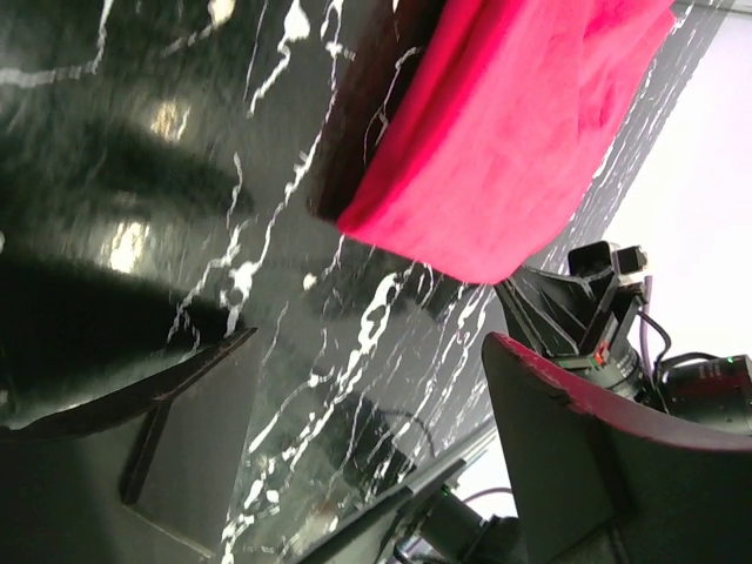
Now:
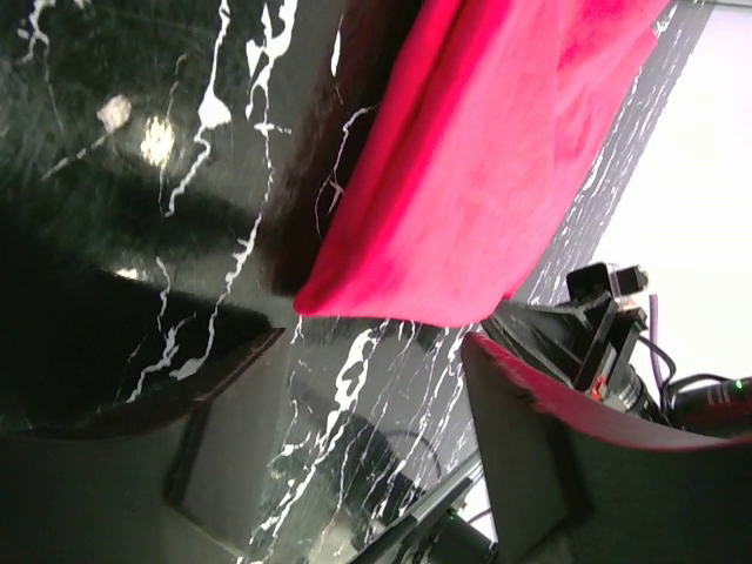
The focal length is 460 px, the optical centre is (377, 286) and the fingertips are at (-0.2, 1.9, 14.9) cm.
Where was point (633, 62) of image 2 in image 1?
[652, 43]
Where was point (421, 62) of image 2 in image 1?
[468, 6]
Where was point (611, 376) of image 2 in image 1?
[613, 343]
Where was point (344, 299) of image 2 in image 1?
[382, 224]
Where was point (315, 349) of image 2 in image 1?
[347, 282]
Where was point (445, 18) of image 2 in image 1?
out of view
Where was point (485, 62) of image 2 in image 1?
[521, 15]
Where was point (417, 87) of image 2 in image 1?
[463, 29]
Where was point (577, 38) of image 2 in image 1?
[605, 7]
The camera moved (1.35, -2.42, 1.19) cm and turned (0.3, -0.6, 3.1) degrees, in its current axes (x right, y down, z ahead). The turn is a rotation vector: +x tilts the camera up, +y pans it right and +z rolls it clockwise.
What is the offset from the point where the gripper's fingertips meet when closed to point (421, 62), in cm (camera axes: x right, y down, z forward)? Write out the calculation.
Same point in image 1: (468, 6)
Lens distortion: small
With the camera's turn undone = (468, 6) rotated by (-0.3, 0.6, -3.1) degrees = (458, 4)
Parallax in y = 4 - 62 = -58 px
Pixels from centre = 4 - 286 = -282 px
Depth = (focal length * move down - pixels from centre * move ahead) / parallax = (460 * (-2.42) - (-282) * 1.19) / (-58) = (-1113.2 - (-335.58)) / (-58) = -777.62 / (-58) = 13.4 cm
Right of the camera = (x - centre x) * depth / focal length = (421 - 377) * 13.4 / 460 = 1.3 cm
Down from the camera = (y - centre y) * depth / focal length = (62 - 286) * 13.4 / 460 = -6.5 cm
From the fingertips = (right, down, depth) - fingertips = (1.3, -6.5, 13.4) - (-0.2, 1.9, 14.9) = (1.5, -8.4, -1.5) cm
Between the fingers? no
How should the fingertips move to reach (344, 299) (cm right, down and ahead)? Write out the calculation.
Same point in image 1: (382, 224)
Lens distortion: small
With the camera's turn undone = (382, 224) rotated by (-0.3, 0.6, -3.1) degrees = (384, 226)
Parallax in y = 226 - 299 = -73 px
Pixels from centre = 226 - 286 = -60 px
Depth = (focal length * move down - pixels from centre * move ahead) / parallax = (460 * (-2.42) - (-60) * 1.19) / (-73) = (-1113.2 - (-71.4)) / (-73) = -1041.8 / (-73) = 14.3 cm
Right of the camera = (x - centre x) * depth / focal length = (344 - 377) * 14.3 / 460 = -1.0 cm
Down from the camera = (y - centre y) * depth / focal length = (299 - 286) * 14.3 / 460 = 0.4 cm
From the fingertips = (right, down, depth) - fingertips = (-1.0, 0.4, 14.3) - (-0.2, 1.9, 14.9) = (-0.8, -1.5, -0.6) cm
Between the fingers? maybe
